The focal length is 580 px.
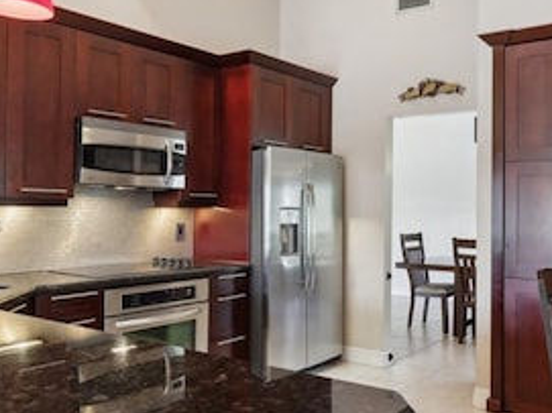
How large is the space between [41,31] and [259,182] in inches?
64.0

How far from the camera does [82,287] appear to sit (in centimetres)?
347

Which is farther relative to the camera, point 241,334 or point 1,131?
point 241,334

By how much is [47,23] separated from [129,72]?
0.55 m

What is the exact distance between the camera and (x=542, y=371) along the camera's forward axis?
3.34 meters

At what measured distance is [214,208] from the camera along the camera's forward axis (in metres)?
4.77

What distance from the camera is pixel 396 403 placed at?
3.42 feet

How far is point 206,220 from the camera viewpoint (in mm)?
4861

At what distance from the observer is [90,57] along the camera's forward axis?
4045 millimetres

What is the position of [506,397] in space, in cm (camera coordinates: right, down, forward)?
(149, 124, 352)

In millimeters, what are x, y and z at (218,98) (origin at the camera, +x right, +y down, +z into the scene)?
(-397, -833, 4738)

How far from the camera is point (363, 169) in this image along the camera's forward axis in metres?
5.01

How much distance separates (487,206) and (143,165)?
2334 millimetres

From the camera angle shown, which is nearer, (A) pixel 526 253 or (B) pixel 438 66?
(A) pixel 526 253

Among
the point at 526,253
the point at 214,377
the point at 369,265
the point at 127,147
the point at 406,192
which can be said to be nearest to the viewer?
the point at 214,377

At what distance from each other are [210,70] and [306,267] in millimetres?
1702

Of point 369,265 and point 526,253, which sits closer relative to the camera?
point 526,253

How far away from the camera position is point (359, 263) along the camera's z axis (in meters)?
5.02

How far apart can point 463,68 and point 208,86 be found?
199cm

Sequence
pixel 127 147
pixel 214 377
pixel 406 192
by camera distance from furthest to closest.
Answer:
pixel 406 192
pixel 127 147
pixel 214 377

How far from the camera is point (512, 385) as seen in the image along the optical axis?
11.5ft

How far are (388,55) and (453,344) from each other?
9.39 feet

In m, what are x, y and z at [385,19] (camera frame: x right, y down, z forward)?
(0.96, -1.60, 4.94)
